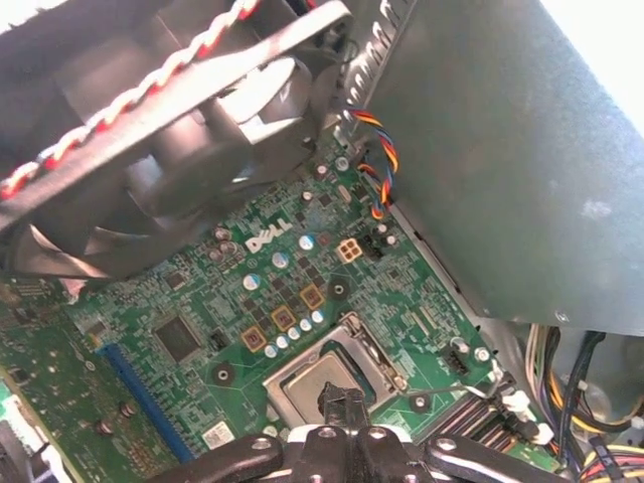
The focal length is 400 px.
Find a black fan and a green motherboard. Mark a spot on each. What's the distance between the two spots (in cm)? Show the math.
Black fan: at (119, 206), depth ≈ 11.8 cm
Green motherboard: at (204, 351), depth ≈ 20.9 cm
Gap across the image ≈ 6.7 cm
Depth gap = 20.9 − 11.8 = 9.1 cm
Straight-line distance = √(gap across the image² + depth gap²) = √(6.7² + 9.1²) = 11.3 cm
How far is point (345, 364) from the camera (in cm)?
21.0
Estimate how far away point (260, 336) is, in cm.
20.6
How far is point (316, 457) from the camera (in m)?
0.098
